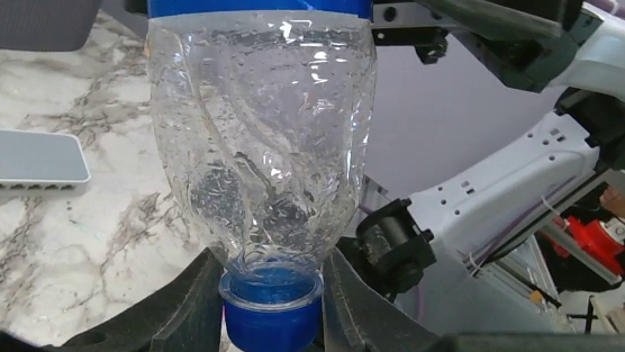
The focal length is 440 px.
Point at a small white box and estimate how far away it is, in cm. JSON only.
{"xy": [24, 159], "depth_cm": 41.8}
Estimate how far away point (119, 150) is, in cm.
53.1
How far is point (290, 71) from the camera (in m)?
0.090
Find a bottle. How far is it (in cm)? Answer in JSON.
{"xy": [262, 151], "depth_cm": 9.4}
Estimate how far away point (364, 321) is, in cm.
8.5
